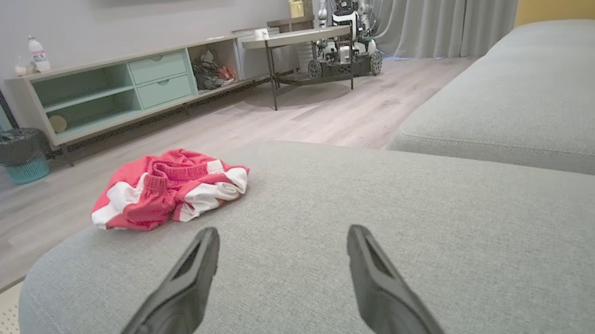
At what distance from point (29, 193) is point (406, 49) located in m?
3.776

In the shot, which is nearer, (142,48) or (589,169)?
(589,169)

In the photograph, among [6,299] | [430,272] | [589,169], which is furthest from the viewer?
[6,299]

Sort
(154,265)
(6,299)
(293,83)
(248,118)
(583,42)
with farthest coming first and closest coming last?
(293,83) > (248,118) > (583,42) > (6,299) > (154,265)

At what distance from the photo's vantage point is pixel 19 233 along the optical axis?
46.84 inches

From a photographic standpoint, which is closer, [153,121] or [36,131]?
[36,131]

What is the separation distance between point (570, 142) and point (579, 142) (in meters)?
0.013

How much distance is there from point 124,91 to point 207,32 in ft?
3.305

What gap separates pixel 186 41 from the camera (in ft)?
8.520

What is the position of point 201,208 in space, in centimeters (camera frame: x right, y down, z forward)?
(-11.7, 5.2, 38.7)

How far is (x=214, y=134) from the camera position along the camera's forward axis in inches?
78.24

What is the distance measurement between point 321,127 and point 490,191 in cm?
153.7

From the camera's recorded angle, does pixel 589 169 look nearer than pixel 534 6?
Yes

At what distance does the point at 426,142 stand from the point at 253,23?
9.571 feet

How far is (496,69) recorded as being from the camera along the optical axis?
98.1 cm

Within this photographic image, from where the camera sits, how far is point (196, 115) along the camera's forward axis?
2.529 m

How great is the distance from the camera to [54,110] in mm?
1861

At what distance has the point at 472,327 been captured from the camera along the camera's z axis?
214mm

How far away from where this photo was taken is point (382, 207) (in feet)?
1.152

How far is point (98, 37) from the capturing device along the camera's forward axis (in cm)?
205.2

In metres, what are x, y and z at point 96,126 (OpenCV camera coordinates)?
(-1.238, -0.249, 1.914)

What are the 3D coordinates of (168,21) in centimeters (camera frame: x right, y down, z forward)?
(-98.8, -111.5, 244.6)

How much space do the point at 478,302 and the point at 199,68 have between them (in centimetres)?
269.4
